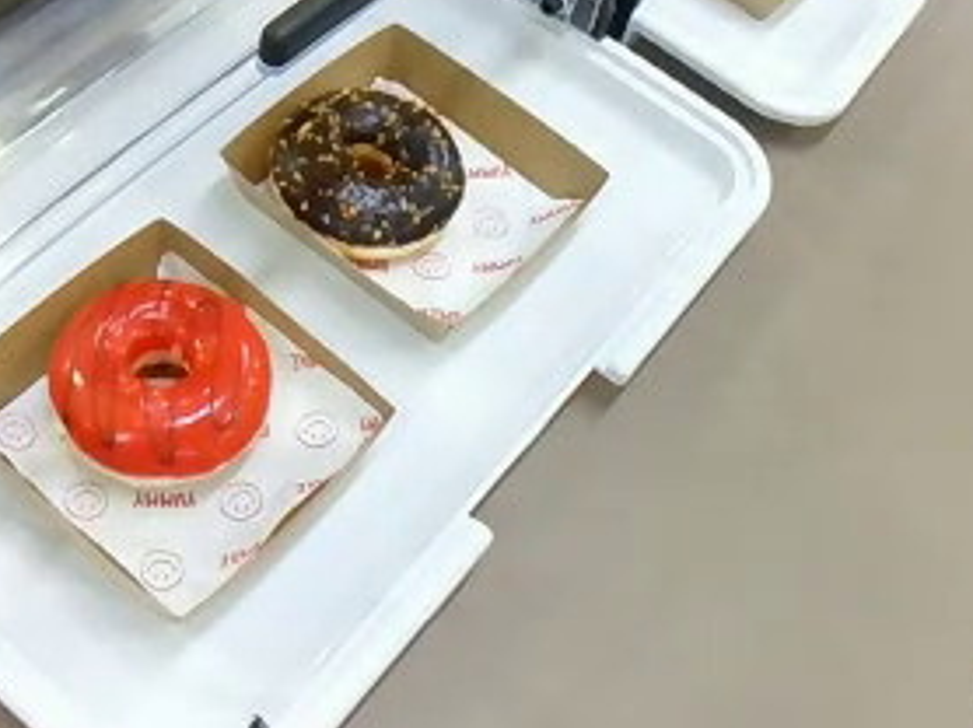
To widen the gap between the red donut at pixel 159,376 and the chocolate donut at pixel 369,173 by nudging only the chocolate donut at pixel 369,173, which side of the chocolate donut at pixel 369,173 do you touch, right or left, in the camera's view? left
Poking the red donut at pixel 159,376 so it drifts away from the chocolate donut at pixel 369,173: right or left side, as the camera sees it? right
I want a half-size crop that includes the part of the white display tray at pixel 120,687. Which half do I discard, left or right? right
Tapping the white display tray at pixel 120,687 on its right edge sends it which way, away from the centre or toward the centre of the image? away from the centre
